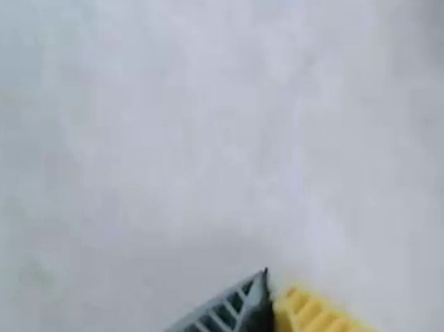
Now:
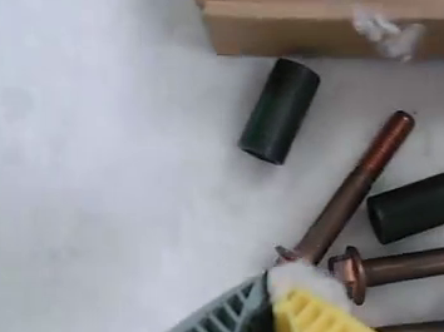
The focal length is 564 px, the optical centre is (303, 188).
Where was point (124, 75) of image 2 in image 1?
out of view
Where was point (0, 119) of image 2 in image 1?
[248, 24]
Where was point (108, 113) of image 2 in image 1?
[377, 35]
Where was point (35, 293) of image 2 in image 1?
[251, 239]
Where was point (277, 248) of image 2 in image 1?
out of view
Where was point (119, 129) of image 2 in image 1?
[388, 56]
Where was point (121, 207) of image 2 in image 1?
[375, 152]
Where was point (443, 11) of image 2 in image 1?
out of view
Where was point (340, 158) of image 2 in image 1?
out of view
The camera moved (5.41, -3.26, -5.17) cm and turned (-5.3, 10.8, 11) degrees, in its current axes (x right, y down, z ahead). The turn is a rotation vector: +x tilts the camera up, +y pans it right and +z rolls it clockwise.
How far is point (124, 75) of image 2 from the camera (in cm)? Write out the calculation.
Same point in image 1: out of view, so can't triangulate
Depth by eye ≈ 21.7 cm
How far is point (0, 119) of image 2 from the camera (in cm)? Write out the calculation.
Same point in image 1: (248, 24)
Lens distortion: small
With the camera's turn undone = (248, 24) rotated by (5.3, -10.8, -11) degrees = (96, -17)
Disparity in y = -17 - 119 = -136 px
Pixels from centre = -17 - 188 = -205 px
Depth = (focal length × move down - pixels from centre × move ahead) / disparity = (564 × (-3.26) - (-205) × (-5.17)) / (-136) = (-1838.64 - 1059.85) / (-136) = -2898.49 / (-136) = 21.3 cm
